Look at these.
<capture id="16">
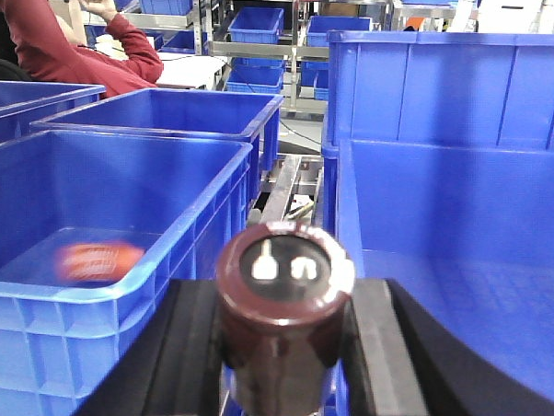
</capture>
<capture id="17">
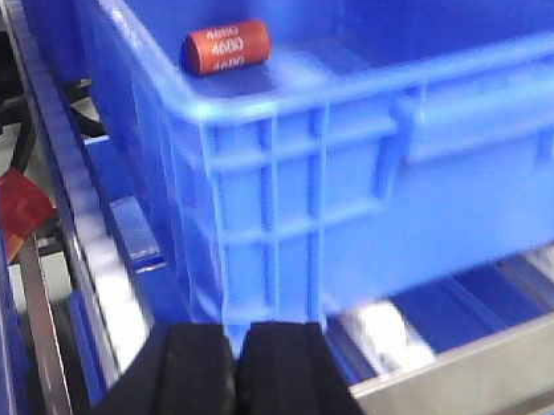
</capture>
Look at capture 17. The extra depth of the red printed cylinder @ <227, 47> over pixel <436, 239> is 10 inches.
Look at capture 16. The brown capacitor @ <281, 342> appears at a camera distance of 4 inches.
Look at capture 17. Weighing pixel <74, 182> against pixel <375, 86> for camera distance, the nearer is pixel <375, 86>.
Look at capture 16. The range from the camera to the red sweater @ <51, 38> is 45 inches.
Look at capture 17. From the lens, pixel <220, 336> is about 4 inches away.
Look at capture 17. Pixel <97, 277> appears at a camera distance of 17 inches.
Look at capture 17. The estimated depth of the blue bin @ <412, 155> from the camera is 13 inches.
